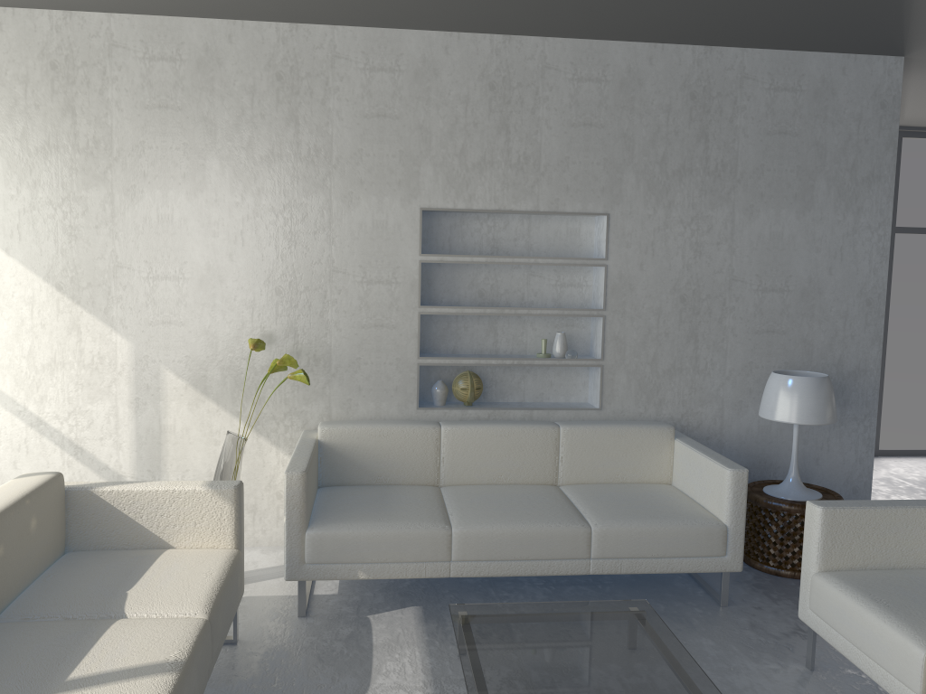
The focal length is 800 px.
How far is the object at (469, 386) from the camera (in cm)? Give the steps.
Edges: (468, 370), (468, 406)
Actual size ≈ 18.1 cm
Size in pixels = 406 - 370 = 36 px
Distance = focal length * actual size / size in pixels = 800 * 18.1 / 36 = 402.2 cm
